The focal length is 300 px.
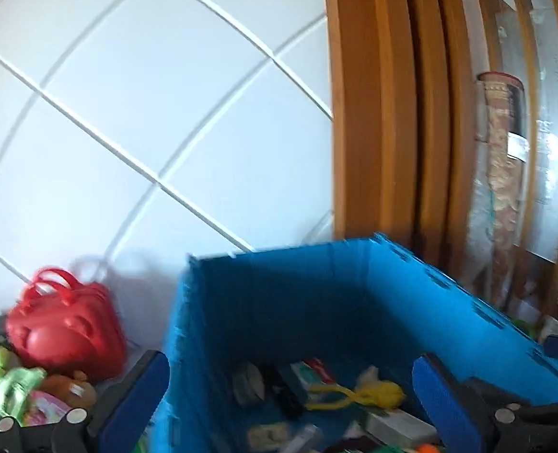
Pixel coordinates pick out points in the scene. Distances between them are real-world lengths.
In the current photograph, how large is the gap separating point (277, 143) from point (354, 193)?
0.716 feet

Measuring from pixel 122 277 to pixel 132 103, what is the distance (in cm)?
40.2

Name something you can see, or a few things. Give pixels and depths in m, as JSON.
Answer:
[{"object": "red toy handbag", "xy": [64, 328], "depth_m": 0.485}]

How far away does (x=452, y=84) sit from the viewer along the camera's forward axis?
67.9 cm

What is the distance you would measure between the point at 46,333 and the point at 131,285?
246 mm

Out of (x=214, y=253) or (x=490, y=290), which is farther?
(x=490, y=290)

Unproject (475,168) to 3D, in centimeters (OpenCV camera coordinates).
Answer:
(65.3, -21.8, 81.8)

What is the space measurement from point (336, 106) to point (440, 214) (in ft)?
1.407

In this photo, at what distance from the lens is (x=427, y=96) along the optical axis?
641mm

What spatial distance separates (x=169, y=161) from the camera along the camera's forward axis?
2.008 feet

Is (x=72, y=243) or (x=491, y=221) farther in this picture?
(x=491, y=221)

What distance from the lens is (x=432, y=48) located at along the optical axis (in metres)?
0.610

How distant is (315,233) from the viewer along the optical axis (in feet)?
2.582

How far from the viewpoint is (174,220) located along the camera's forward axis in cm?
64.6

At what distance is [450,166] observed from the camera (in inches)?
29.57

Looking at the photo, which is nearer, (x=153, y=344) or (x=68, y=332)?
(x=68, y=332)

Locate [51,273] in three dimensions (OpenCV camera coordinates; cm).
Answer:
(-54.9, 8.8, 54.7)

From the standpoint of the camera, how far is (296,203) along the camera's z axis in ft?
2.452
